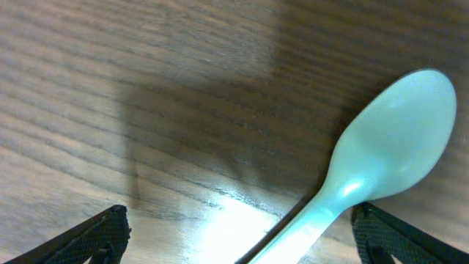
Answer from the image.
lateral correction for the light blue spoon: right
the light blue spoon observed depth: 8.3 cm
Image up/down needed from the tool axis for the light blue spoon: up
